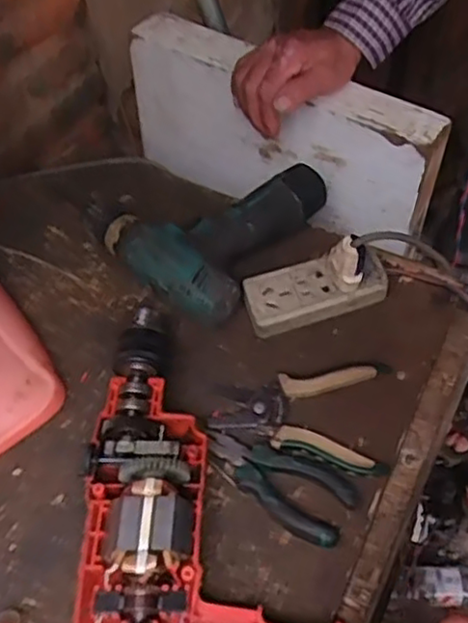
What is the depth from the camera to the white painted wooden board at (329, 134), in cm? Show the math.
Edges: (133, 80), (432, 192)
True size across the view: about 36.6 cm
Size in the image = sqrt((432 - 133)^2 + (192 - 80)^2) = 319 px
Focal length: about 670 px
Distance from the camera = focal length * true size / size in the image = 670 * 36.6 / 319 = 76.9 cm
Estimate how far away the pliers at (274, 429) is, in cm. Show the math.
Edges: (206, 427), (388, 369)
True size across the view: about 16.0 cm
Size in the image = sqrt((388 - 206)^2 + (427 - 369)^2) = 191 px
Distance from the camera = focal length * true size / size in the image = 670 * 16.0 / 191 = 56.1 cm
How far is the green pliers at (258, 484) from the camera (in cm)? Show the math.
Edges: (208, 434), (354, 507)
True size across the view: about 13.0 cm
Size in the image = sqrt((354 - 208)^2 + (507 - 434)^2) = 163 px
Distance from the camera = focal length * true size / size in the image = 670 * 13.0 / 163 = 53.4 cm
